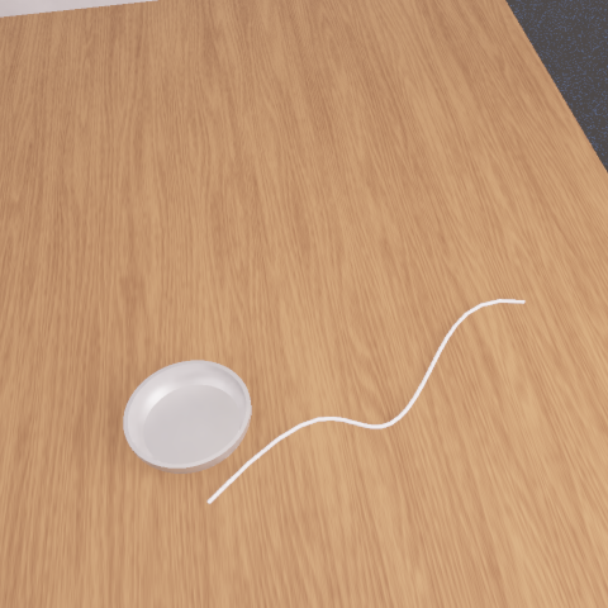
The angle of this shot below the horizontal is 50°.
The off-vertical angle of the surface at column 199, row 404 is 90°.
